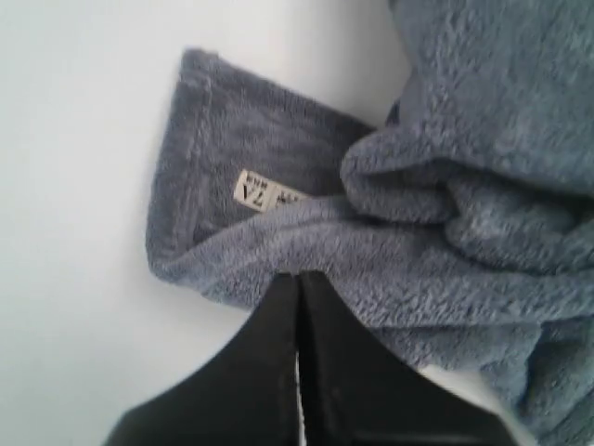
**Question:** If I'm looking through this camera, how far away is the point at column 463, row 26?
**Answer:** The point at column 463, row 26 sits about 0.158 meters away.

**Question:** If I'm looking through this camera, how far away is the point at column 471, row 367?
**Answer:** The point at column 471, row 367 sits about 0.213 meters away.

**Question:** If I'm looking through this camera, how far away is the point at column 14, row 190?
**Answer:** The point at column 14, row 190 sits about 0.324 meters away.

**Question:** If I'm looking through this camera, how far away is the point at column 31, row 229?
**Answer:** The point at column 31, row 229 sits about 0.326 meters away.

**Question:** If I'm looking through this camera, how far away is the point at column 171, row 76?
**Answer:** The point at column 171, row 76 sits about 0.282 meters away.

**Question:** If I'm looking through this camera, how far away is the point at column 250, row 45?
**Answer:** The point at column 250, row 45 sits about 0.267 meters away.

